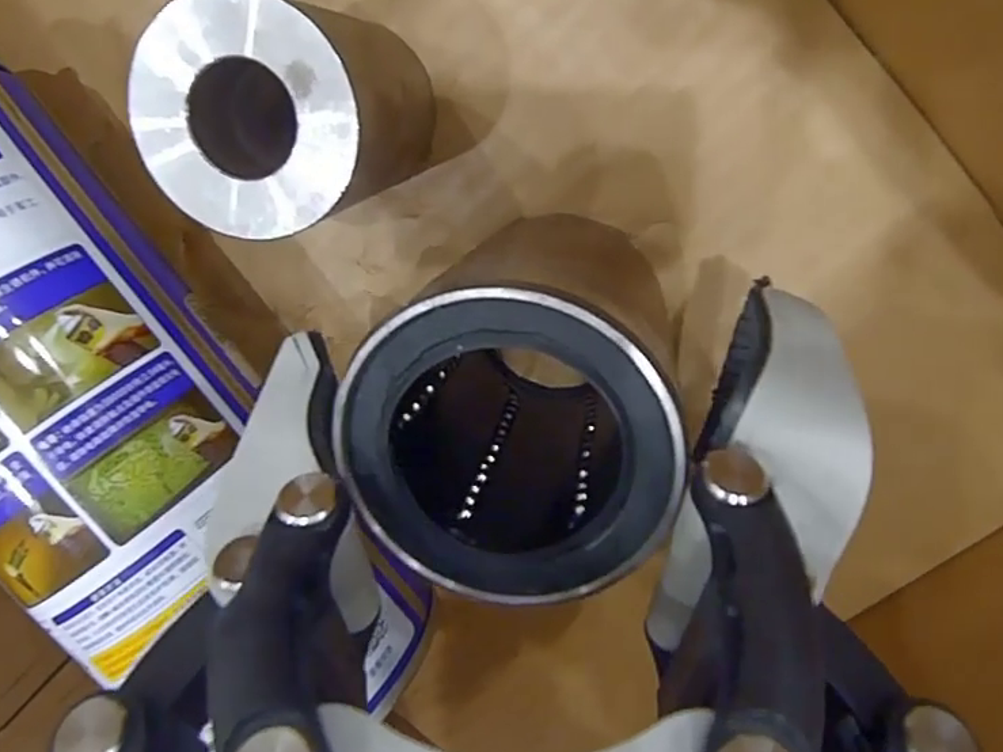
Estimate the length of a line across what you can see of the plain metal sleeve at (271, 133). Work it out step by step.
Real size ≈ 3.7 cm
Endpoints: (242, 238), (308, 4)
Size in pixels = √((308 - 242)² + (238 - 4)²) = 243 px
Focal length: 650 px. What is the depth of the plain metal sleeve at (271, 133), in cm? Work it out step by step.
Distance = focal length × real size / size in pixels = 650 × 3.7 / 243 = 9.9 cm
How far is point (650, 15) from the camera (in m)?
0.132
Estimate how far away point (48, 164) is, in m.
0.123
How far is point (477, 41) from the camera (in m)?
0.137
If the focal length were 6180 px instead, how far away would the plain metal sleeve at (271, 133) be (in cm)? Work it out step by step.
Distance = focal length × real size / size in pixels = 6180 × 3.7 / 243 = 94.1 cm
